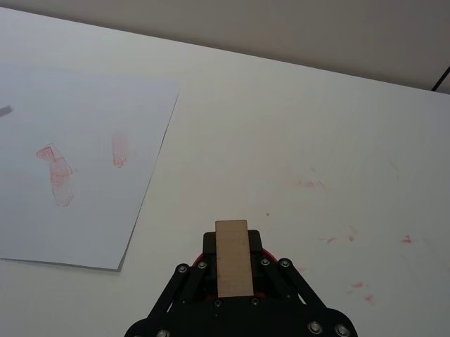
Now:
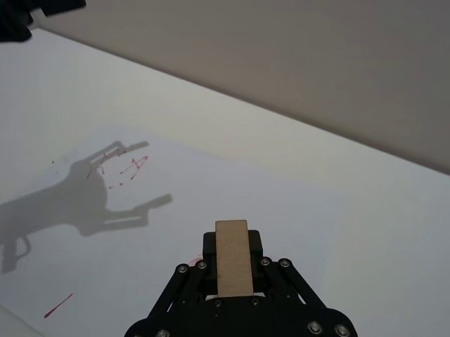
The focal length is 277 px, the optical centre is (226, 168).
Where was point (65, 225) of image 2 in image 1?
out of view
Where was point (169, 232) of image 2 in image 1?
[14, 132]
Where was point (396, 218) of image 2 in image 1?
[222, 82]
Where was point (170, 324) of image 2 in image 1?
on the gripper
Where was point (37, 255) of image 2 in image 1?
out of view
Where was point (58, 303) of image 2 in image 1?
out of view
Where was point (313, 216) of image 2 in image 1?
[154, 93]
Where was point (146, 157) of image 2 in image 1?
out of view
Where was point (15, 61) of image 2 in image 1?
out of view
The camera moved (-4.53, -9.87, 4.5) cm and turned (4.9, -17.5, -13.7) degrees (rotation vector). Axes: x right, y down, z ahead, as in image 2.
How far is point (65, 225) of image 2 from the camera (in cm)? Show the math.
In image 1: out of view, so can't triangulate
Estimated depth ≈ 25.0 cm
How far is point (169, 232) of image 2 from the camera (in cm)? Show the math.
In image 1: (14, 132)
Lens distortion: small
Without the rotation = (14, 132) rotated by (-4.9, 17.5, 13.7) degrees = (136, 127)
Shift in y = 127 - 232 = -105 px
Pixels from centre = 127 - 168 = -41 px
Depth = (focal length · move down - pixels from centre · move ahead) / shift = (277 · (-9.87) - (-41) · 4.5) / (-105) = (-2733.99 - (-184.5)) / (-105) = -2549.49 / (-105) = 24.3 cm
